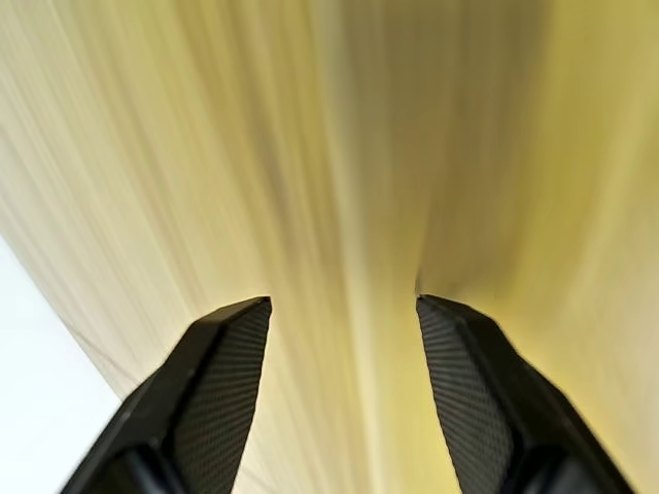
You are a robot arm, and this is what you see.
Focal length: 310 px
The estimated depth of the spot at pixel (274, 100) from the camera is 9.5 cm.
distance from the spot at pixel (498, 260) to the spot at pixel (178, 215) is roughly 13.1 cm
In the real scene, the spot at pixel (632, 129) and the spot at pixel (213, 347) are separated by 10.6 cm, point to point.
